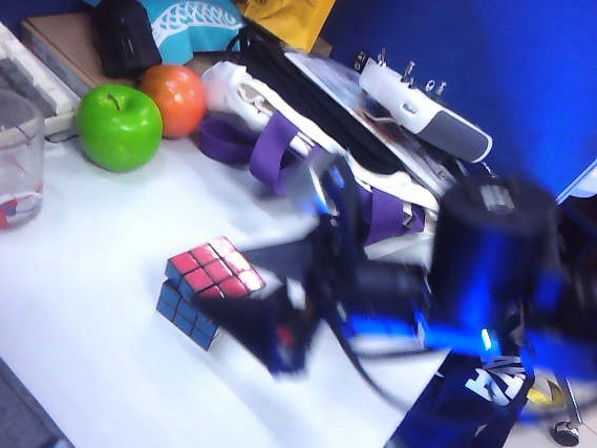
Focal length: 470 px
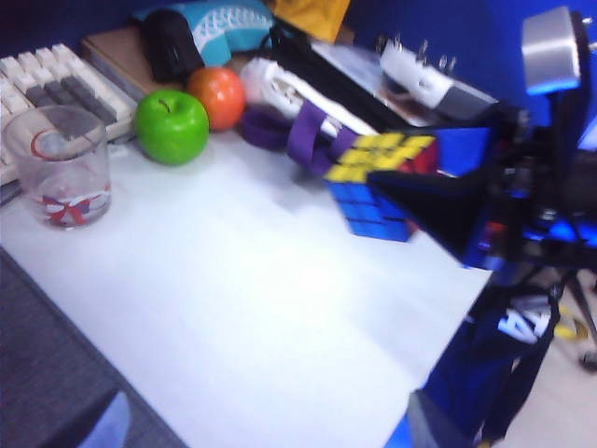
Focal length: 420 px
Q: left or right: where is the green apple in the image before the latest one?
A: left
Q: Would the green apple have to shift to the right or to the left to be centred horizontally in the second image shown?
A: right
